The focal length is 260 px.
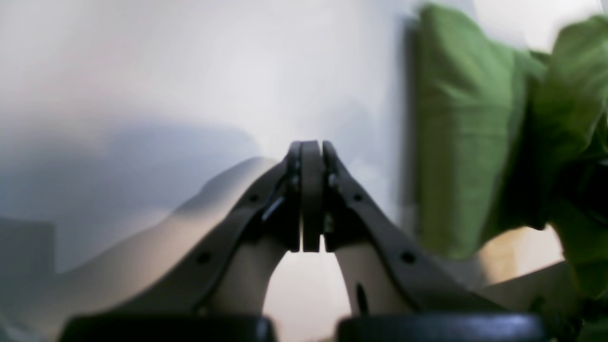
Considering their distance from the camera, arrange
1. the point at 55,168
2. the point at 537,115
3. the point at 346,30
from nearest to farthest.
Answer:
the point at 55,168
the point at 346,30
the point at 537,115

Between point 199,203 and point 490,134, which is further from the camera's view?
point 490,134

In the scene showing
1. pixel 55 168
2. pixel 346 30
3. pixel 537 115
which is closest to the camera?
pixel 55 168

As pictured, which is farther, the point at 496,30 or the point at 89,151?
the point at 496,30

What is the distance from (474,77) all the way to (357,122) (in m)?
0.083

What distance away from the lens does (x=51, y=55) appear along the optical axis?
9.7 cm

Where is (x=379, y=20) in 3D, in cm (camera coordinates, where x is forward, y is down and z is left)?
(16.4, -9.8, -4.5)

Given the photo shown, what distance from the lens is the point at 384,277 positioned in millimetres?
60

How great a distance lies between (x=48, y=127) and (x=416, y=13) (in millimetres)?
217

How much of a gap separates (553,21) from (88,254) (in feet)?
1.398

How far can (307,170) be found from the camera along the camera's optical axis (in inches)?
3.93

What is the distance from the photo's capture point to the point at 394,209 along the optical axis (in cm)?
18.4

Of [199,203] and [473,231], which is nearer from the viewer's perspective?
[199,203]

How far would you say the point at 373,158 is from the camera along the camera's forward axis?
173 millimetres

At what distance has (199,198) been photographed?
126 mm

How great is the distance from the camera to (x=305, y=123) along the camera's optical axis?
14.7 centimetres

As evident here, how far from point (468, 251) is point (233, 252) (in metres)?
0.184

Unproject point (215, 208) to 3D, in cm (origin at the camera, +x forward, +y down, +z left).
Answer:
(13.0, 1.8, 4.7)

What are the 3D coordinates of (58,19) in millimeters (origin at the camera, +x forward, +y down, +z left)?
(98, -60, 98)

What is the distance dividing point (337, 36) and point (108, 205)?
144 mm

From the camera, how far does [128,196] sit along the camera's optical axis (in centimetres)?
11.2

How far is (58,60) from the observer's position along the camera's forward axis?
0.323 ft
